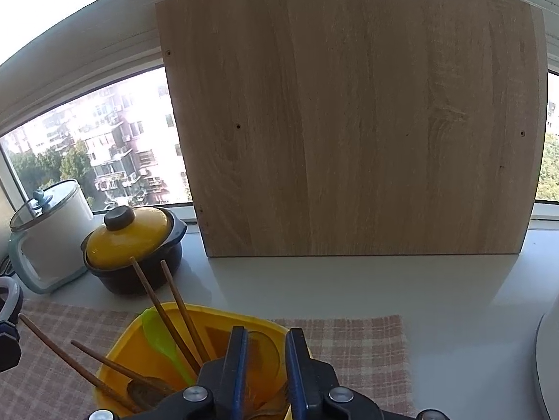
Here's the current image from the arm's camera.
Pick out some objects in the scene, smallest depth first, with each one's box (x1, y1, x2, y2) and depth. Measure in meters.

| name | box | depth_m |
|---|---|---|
| wooden spoon | [126, 377, 168, 411] | 0.206 |
| green plastic spatula | [139, 308, 195, 385] | 0.237 |
| white pot glass lid | [10, 179, 79, 232] | 0.472 |

